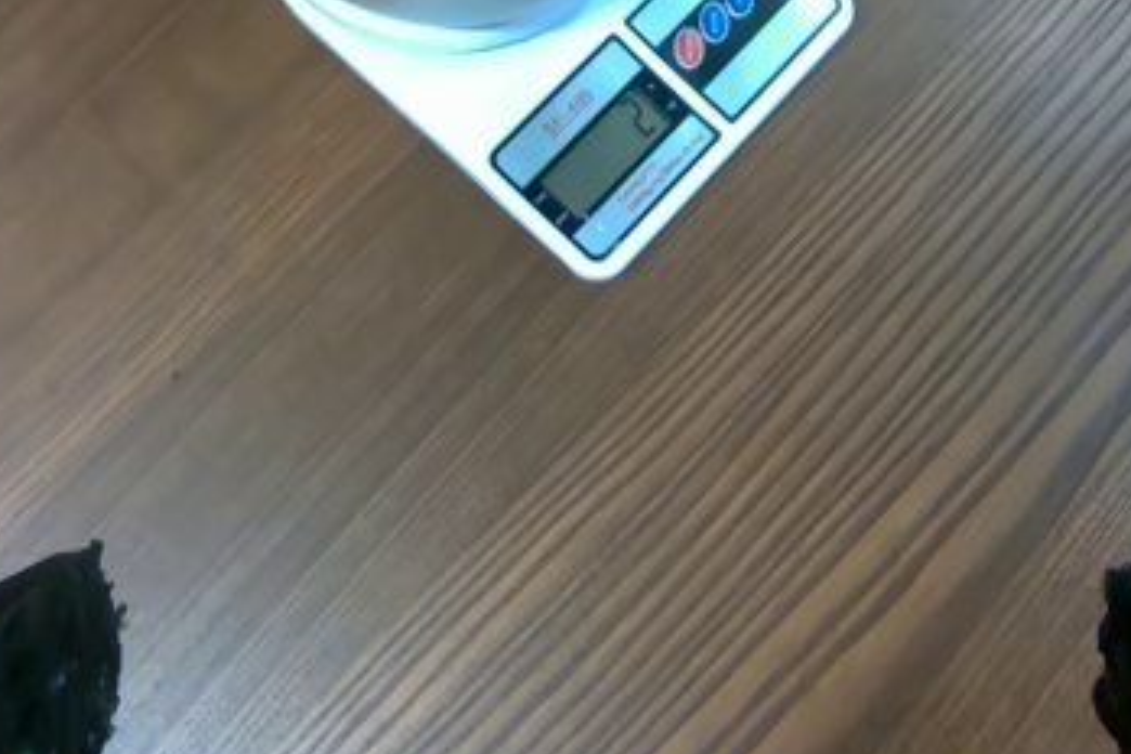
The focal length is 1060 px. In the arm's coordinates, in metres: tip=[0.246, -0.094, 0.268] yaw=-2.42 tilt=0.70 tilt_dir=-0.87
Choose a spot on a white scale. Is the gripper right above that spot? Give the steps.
White scale: at (596, 108)
Where the gripper would land: (611, 532)
Offset right in the picture ≈ -0.007 m
Offset up in the picture ≈ 0.148 m
Picture right, in the arm's axes = (cos(yaw), sin(yaw)) = (cos(-2.42), sin(-2.42)) = (-0.751, -0.661)
Picture up, in the arm's axes = (-sin(yaw), cos(yaw)) = (0.661, -0.751)
Move = offset right · picture right + offset up · picture up = -0.007 · (-0.751, -0.661) + 0.148 · (0.661, -0.751) = (0.103, -0.107) m
Goal = tip + move = (0.246, -0.094) + (0.103, -0.107) = (0.349, -0.201) m
Distance to move = √(0.103² + (-0.107)²) = 0.149 m
Lined up (within 0.02 m)? 0.149 ≥ 0.02, so no
